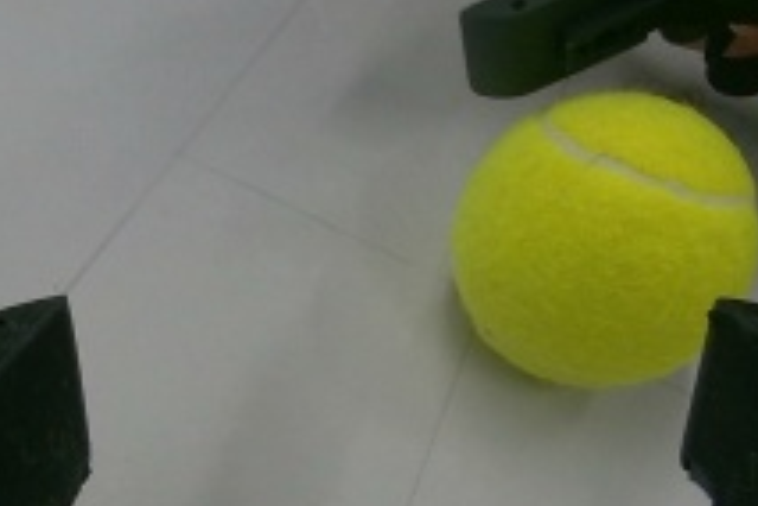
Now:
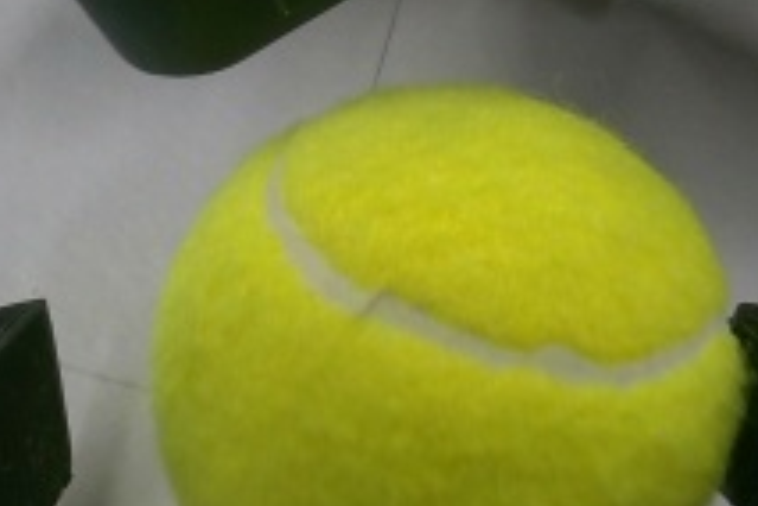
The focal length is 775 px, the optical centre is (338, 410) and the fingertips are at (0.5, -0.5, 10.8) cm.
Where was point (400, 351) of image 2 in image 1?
[606, 177]
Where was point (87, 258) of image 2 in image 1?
[383, 196]
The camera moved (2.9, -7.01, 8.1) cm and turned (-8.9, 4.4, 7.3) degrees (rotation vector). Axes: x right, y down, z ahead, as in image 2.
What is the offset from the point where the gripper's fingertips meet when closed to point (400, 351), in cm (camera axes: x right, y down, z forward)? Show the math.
Match in image 1: (606, 177)
Lens distortion: small
Corrected for the turn = (606, 177) rotated by (8.9, -4.4, -7.3) degrees = (515, 15)
Parallax in y = 15 − 351 = -336 px
Pixels from centre = 15 − 410 = -395 px
Depth = (focal length × move down − pixels from centre × move ahead) ÷ parallax = (775 × (-7.01) − (-395) × 8.1) ÷ (-336) = (-5432.75 − (-3199.5)) ÷ (-336) = -2233.25 ÷ (-336) = 6.6 cm
Right of the camera = (x − centre x) × depth ÷ focal length = (400 − 338) × 6.6 ÷ 775 = 0.5 cm
Down from the camera = (y − centre y) × depth ÷ focal length = (351 − 410) × 6.6 ÷ 775 = -0.5 cm
Offset = (right, down, depth) − fingertips = (0.5, -0.5, 6.6) − (0.5, -0.5, 10.8) = (0.0, 0.0, -4.2) cm
Between the fingers? maybe
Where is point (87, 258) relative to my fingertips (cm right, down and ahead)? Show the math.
Match in image 1: (383, 196)
Lens distortion: small
Corrected for the turn = (383, 196) rotated by (8.9, -4.4, -7.3) degrees = (287, 59)
Parallax in x = 287 − 87 = 200 px
Pixels from centre = 287 − 338 = -51 px
Depth = (focal length × move right − pixels from centre × move ahead) ÷ parallax = (775 × 2.9 − (-51) × 8.1) ÷ 200 = (2247.5 − (-413.1)) ÷ 200 = 2660.6 ÷ 200 = 13.3 cm
Right of the camera = (x − centre x) × depth ÷ focal length = (87 − 338) × 13.3 ÷ 775 = -4.3 cm
Down from the camera = (y − centre y) × depth ÷ focal length = (258 − 410) × 13.3 ÷ 775 = -2.6 cm
Offset = (right, down, depth) − fingertips = (-4.3, -2.6, 13.3) − (0.5, -0.5, 10.8) = (-4.8, -2.1, 2.5) cm
Between the fingers? no
